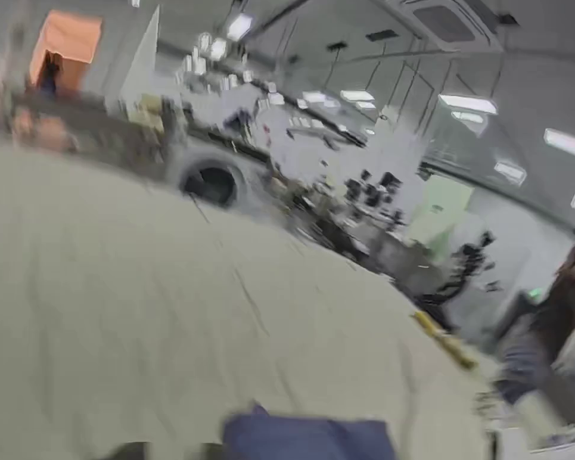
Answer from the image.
* **depth to the point at (428, 215) (cm):** 596
* **depth to the point at (290, 241) (cm):** 114
* **depth to the point at (288, 292) (cm):** 66
* **depth to the point at (120, 42) (cm):** 544
* **depth to the point at (279, 285) (cm):** 67
* **depth to the point at (454, 389) (cm):** 72
